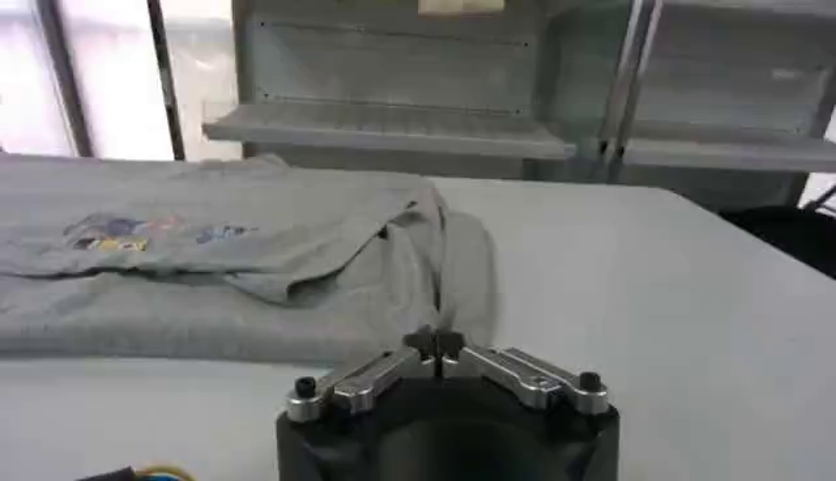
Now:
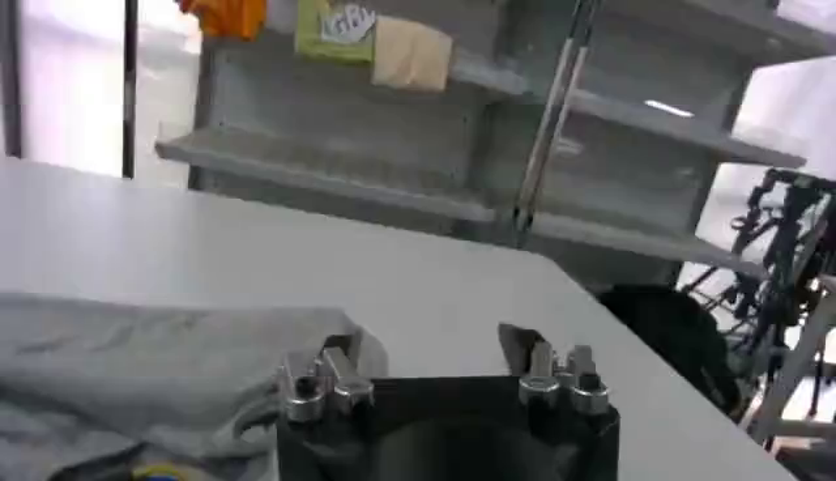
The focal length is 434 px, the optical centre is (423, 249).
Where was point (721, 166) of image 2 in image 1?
out of view
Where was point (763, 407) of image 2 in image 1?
out of view
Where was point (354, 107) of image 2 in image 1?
[401, 52]
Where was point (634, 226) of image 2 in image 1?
[744, 140]
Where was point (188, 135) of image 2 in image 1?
[234, 111]
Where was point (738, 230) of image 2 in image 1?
out of view
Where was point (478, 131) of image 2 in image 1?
[544, 55]
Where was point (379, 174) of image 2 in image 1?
[439, 122]
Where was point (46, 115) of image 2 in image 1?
[106, 116]
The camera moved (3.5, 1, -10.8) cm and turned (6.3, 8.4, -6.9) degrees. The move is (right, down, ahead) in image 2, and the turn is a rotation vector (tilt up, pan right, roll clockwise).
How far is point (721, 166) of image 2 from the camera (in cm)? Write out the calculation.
Same point in image 1: out of view, so can't triangulate
Estimated depth ≈ 172.5 cm
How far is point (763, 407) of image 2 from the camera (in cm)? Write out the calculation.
Same point in image 1: out of view, so can't triangulate
Estimated depth ≈ 139.3 cm
